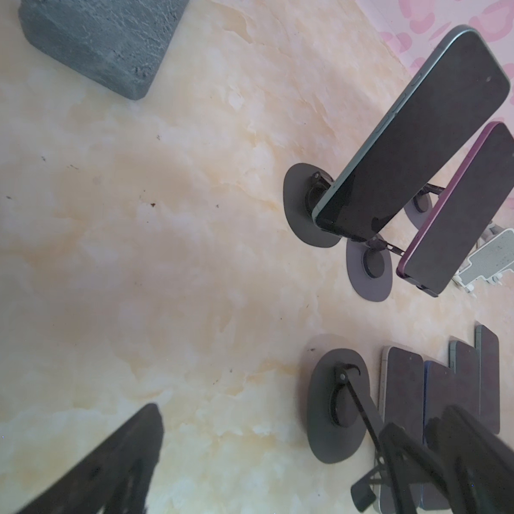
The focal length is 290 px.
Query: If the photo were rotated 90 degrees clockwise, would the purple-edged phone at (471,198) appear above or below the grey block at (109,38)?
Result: Below
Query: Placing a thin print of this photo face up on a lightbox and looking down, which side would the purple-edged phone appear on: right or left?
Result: Right
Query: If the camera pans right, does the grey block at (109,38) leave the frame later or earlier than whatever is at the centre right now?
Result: Earlier
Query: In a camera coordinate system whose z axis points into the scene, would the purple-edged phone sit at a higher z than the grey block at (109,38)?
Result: Yes
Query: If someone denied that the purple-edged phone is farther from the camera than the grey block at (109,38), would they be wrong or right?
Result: Wrong
